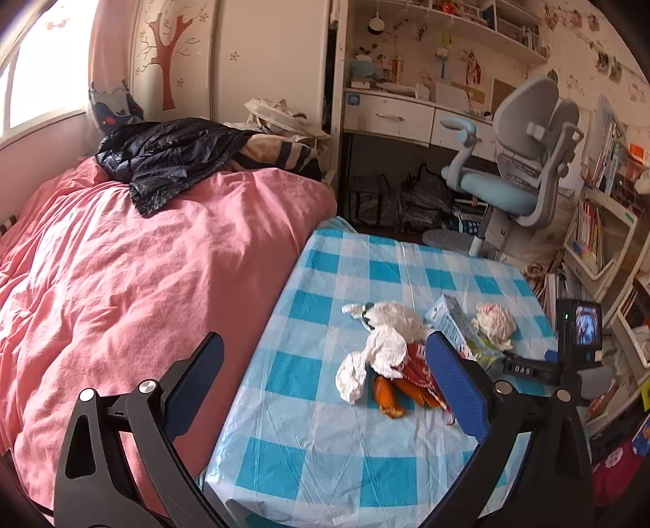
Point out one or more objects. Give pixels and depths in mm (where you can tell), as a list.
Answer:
- grey office chair (524,171): 579 mm
- blue-checked table (325,451): 191 mm
- desk (406,118): 956 mm
- red snack wrapper (419,366)
- pink bed (122,284): 269 mm
- black jacket (171,154): 588 mm

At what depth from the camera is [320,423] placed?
8.54 inches

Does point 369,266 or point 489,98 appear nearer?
point 369,266

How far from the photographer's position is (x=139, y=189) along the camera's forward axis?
1.463 feet

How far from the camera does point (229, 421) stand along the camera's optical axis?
20.5 centimetres

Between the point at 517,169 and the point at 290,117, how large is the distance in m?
0.829

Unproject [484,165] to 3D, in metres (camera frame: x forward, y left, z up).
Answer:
(1.050, -0.848, 0.518)

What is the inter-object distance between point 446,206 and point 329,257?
1301 millimetres

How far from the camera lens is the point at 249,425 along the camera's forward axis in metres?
0.206

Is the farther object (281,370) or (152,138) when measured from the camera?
(152,138)

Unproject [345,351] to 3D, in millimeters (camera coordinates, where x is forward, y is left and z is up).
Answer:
(296, -28, -109)

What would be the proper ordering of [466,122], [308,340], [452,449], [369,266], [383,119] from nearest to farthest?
[452,449] < [308,340] < [369,266] < [466,122] < [383,119]

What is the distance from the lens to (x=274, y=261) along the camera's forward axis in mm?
413

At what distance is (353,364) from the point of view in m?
0.269

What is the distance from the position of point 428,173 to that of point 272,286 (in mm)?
1524

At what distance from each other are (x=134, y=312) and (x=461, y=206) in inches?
66.40

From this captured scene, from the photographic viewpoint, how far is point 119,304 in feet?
0.808

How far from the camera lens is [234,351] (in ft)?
0.885
